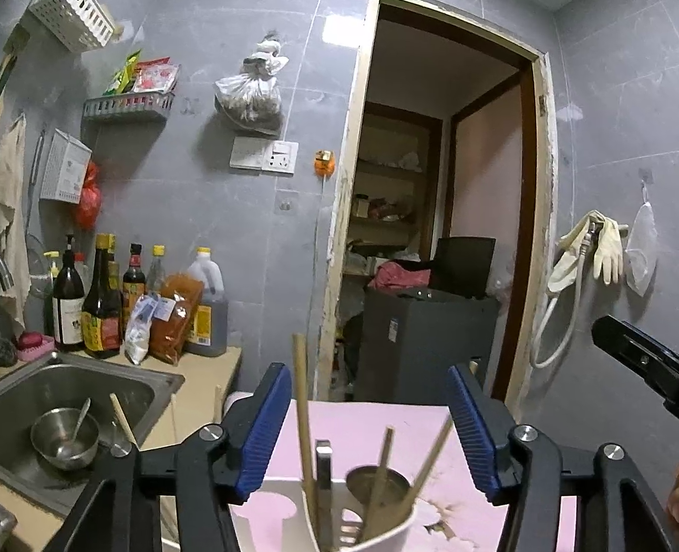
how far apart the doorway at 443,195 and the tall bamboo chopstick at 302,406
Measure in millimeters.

2073 millimeters

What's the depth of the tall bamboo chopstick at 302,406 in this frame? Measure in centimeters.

19.8 centimeters

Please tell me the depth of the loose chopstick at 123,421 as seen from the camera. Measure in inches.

5.8 inches

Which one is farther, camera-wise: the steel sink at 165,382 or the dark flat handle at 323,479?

The steel sink

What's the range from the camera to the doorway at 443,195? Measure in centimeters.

204.0 centimeters

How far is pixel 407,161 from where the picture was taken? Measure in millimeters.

2113 millimeters

